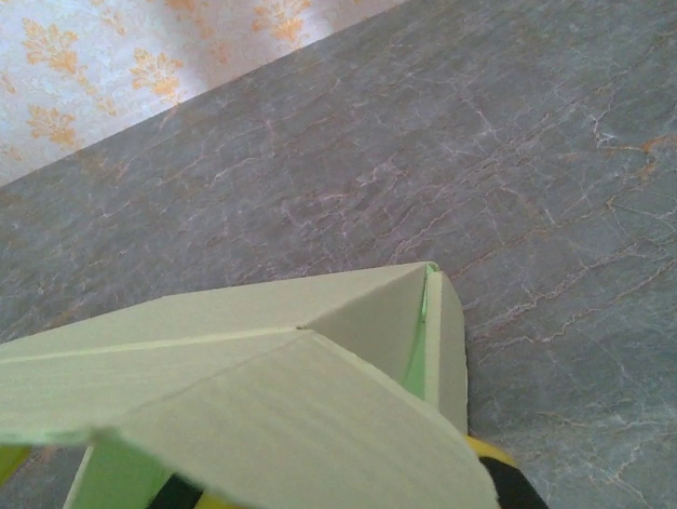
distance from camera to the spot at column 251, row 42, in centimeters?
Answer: 40.9 cm.
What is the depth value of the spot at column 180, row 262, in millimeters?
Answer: 295 mm.
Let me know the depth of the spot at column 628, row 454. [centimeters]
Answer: 14.0 cm.
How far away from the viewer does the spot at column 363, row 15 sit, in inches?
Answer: 15.5 in.
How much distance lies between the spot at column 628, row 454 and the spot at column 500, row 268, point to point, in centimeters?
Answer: 8.6 cm.
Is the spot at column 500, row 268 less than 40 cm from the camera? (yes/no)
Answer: Yes.
